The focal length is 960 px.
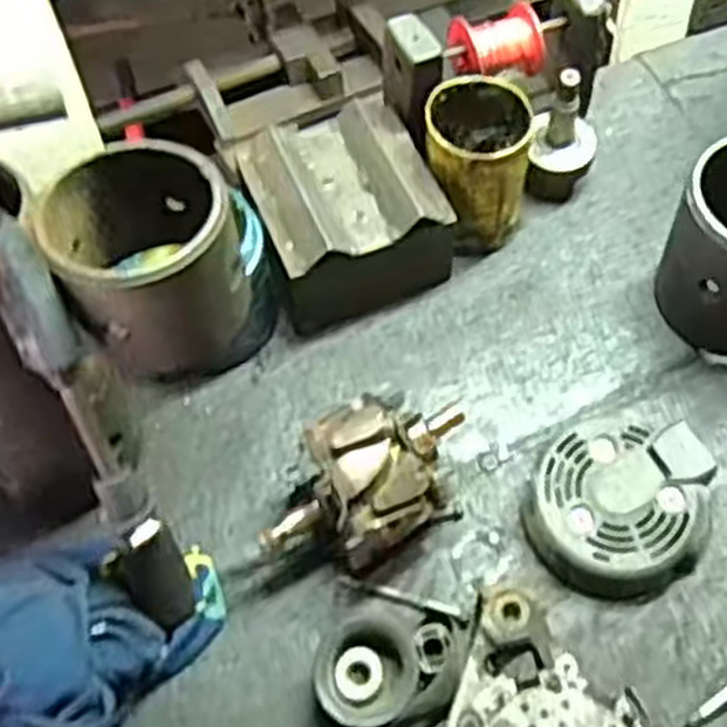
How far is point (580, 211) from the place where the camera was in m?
0.737

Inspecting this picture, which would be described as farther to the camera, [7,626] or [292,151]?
[292,151]

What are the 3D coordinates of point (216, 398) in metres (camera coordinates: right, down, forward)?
(-0.097, 0.022, 0.671)

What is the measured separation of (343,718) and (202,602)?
0.105 metres

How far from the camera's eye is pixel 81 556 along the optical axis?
572 millimetres

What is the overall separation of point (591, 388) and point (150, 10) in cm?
224.5

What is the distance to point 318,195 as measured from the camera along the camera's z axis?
652mm

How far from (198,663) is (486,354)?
0.268 meters

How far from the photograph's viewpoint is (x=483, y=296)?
0.700 metres

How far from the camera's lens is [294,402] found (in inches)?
26.20

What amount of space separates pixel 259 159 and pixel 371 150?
76mm

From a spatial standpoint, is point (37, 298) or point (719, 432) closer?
point (37, 298)

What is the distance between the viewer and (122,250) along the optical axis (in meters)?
0.530

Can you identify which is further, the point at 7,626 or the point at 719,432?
the point at 719,432

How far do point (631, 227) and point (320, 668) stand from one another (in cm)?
39.9

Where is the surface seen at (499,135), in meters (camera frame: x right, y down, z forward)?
(0.102, -0.170, 0.693)

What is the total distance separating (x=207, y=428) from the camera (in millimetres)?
659

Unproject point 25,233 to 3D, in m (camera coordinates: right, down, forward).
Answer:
(-0.146, -0.058, 0.440)

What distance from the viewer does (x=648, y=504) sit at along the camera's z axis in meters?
0.582

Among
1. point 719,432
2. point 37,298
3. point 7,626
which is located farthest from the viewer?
point 719,432

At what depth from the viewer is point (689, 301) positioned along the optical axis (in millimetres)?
642

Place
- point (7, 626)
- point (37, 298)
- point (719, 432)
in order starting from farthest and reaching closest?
point (719, 432)
point (7, 626)
point (37, 298)

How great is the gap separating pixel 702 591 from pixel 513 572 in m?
0.117
